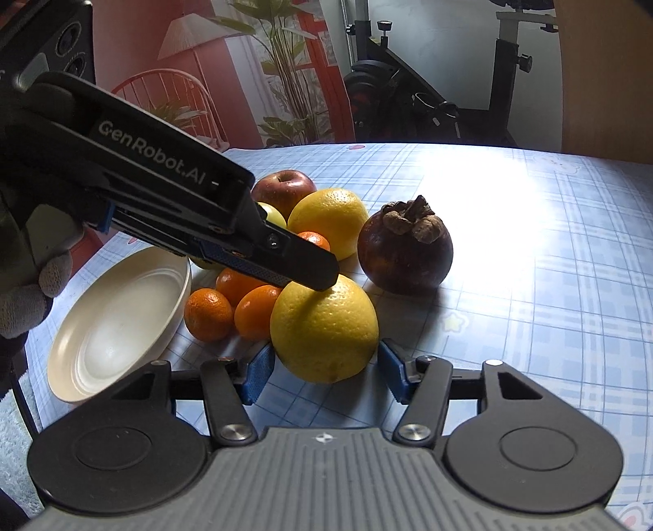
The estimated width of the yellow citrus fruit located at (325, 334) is 46mm.
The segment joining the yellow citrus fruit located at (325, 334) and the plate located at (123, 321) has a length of 249mm.
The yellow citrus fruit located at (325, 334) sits 119mm from the camera.
